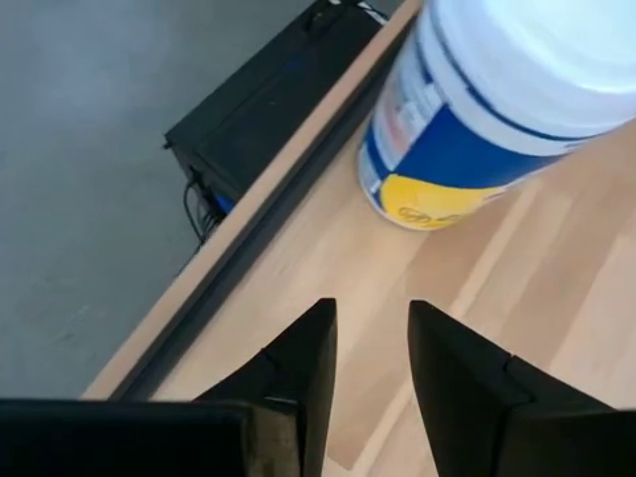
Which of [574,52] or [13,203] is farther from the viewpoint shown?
[13,203]

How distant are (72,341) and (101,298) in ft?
0.401

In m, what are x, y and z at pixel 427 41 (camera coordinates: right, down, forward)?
(0.049, -0.087, 0.189)

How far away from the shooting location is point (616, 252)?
36.5 centimetres

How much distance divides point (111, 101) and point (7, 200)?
38.0 cm

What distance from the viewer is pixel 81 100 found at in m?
1.215

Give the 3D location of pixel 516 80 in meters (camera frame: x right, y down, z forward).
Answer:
(0.074, -0.059, 0.158)

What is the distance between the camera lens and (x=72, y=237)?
1.137 meters

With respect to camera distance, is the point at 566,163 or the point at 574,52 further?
the point at 566,163

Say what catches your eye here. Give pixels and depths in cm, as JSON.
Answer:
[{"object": "yellow label", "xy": [428, 200], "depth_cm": 27.6}]

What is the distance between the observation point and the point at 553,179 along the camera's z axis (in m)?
0.373

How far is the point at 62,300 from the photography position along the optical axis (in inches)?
43.41

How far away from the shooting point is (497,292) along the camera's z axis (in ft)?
1.134

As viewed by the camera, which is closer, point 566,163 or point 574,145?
point 574,145

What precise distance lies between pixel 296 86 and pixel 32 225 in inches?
33.17

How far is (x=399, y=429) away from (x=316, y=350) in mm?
276

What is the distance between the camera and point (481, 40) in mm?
157

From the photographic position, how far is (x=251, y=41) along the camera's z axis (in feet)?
4.269
